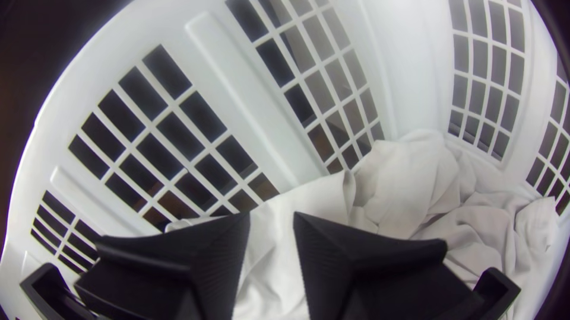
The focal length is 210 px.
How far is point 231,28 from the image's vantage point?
110 millimetres

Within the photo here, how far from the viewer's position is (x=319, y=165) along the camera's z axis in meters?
0.181

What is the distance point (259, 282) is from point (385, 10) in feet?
0.872

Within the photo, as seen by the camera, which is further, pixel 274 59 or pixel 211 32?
pixel 274 59

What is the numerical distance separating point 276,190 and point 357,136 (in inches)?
3.67

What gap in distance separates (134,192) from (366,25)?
0.807 feet

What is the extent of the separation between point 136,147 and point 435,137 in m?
0.272

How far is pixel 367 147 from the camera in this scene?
7.86 inches

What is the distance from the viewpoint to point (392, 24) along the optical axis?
0.134m

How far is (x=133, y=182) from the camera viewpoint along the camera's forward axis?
12.4cm

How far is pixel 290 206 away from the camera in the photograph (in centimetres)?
16.2

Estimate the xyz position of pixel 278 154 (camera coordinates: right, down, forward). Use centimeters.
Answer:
(0.6, -0.7, 15.8)

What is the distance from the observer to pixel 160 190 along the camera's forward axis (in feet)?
0.448

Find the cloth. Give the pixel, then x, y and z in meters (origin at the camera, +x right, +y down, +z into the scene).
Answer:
(409, 186), at (0.117, 0.019, 0.143)

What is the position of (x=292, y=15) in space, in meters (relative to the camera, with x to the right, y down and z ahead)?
(0.016, -0.108, 0.120)

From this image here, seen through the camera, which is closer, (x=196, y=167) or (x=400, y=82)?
(x=196, y=167)

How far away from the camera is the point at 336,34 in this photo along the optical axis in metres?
0.140

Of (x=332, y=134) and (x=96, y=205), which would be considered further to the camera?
(x=332, y=134)
